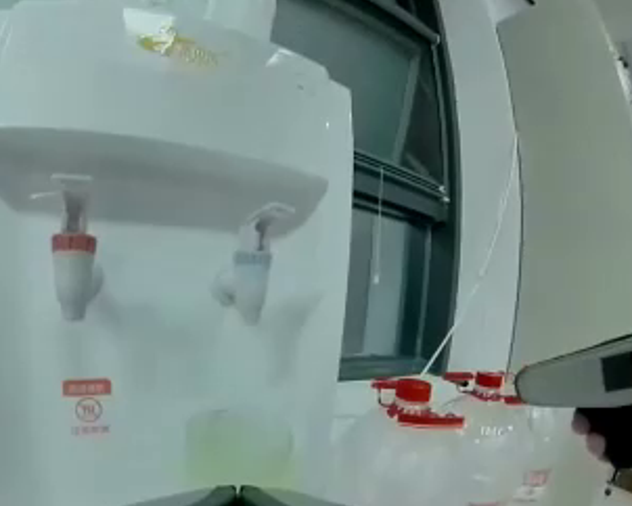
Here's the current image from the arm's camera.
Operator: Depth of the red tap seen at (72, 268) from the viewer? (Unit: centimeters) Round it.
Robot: 13 cm
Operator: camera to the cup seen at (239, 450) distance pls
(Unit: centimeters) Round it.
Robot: 22 cm
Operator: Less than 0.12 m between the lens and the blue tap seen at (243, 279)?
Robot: no
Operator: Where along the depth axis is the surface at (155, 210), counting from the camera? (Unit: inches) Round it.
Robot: 8 in
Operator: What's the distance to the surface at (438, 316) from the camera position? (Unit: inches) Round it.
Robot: 52 in
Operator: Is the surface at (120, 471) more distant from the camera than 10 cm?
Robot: yes
